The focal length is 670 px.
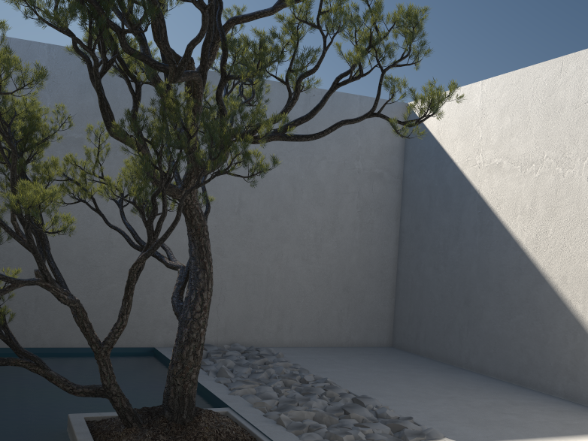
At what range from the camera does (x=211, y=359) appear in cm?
577

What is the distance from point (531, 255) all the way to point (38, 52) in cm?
468

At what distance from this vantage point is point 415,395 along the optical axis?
4.99m

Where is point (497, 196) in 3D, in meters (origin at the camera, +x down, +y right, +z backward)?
(-0.22, 1.85, -6.11)

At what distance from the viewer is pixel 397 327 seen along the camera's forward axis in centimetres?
741

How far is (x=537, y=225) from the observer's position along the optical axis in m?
5.63

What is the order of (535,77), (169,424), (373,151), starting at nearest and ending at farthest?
(169,424) → (535,77) → (373,151)

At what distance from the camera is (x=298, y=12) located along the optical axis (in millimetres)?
2837

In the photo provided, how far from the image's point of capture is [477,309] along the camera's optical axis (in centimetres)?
621

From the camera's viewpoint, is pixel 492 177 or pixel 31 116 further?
pixel 492 177

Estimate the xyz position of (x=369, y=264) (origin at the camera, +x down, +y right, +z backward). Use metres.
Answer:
(0.48, 0.84, -7.37)

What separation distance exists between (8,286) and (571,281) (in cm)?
420

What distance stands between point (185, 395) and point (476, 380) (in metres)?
3.20

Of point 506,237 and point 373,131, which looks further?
point 373,131

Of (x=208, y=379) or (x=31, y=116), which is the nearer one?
(x=31, y=116)

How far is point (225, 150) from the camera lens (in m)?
2.80

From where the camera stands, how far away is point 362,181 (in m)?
7.34

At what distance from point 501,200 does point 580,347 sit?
1525 millimetres

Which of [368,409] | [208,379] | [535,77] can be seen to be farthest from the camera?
[535,77]

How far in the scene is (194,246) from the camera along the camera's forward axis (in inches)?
142

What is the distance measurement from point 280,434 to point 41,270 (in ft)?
5.40

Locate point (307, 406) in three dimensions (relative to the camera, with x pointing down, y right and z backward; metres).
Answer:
(1.23, 0.09, -4.36)

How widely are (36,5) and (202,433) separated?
224 cm
